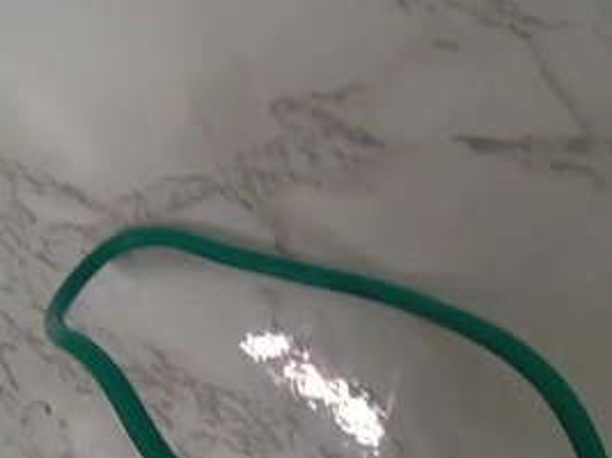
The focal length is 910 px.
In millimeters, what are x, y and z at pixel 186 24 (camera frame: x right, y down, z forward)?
(-17, -30, 133)

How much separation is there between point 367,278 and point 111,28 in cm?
5.6

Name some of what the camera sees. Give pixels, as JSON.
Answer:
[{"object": "green cable", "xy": [179, 246]}]

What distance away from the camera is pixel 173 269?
0.137m

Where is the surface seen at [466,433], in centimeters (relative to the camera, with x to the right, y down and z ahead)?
(2.1, 2.7, 11.8)

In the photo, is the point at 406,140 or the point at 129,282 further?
the point at 129,282

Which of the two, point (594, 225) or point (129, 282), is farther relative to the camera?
point (129, 282)

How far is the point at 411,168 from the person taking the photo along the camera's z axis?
0.389 feet

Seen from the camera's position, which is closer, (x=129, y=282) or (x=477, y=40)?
(x=477, y=40)

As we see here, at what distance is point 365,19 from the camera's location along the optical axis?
0.120 m

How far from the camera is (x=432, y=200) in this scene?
0.386 feet

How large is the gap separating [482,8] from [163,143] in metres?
0.051

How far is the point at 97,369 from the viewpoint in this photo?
145 millimetres

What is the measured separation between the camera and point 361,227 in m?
0.122

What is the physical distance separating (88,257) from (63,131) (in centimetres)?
2.0

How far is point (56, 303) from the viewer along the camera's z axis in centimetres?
14.7

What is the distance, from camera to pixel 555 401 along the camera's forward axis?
0.368ft
